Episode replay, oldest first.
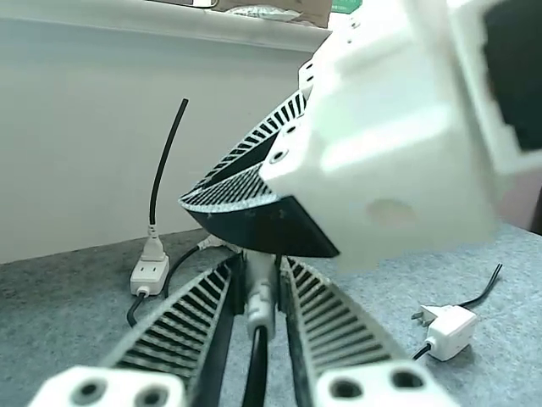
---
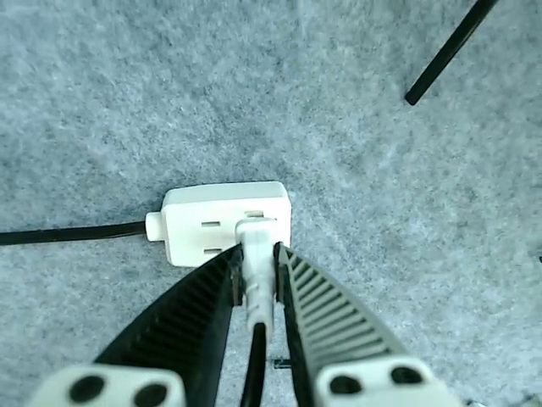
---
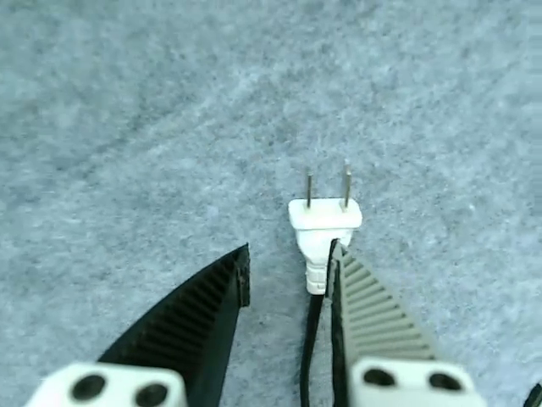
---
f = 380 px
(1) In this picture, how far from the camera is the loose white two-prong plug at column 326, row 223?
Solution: 12.6cm
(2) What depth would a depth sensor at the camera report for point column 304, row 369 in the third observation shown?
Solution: 17.4cm
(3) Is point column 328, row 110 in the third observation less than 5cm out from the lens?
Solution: Nope
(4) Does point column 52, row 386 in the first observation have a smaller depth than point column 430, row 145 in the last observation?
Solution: Yep
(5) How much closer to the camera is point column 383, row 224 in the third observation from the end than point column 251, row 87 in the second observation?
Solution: 4.0cm
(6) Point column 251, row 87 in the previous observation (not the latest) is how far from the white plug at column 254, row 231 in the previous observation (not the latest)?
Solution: 5.3cm
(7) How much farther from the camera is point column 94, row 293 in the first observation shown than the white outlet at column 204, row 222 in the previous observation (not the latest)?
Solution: 22.6cm
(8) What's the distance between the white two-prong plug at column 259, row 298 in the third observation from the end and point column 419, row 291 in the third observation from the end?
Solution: 35.1cm
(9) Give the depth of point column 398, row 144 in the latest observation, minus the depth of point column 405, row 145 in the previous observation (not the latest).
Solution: -3.5cm
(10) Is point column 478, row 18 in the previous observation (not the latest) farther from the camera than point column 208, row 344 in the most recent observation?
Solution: Yep
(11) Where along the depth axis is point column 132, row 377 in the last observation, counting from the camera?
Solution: 7.3cm
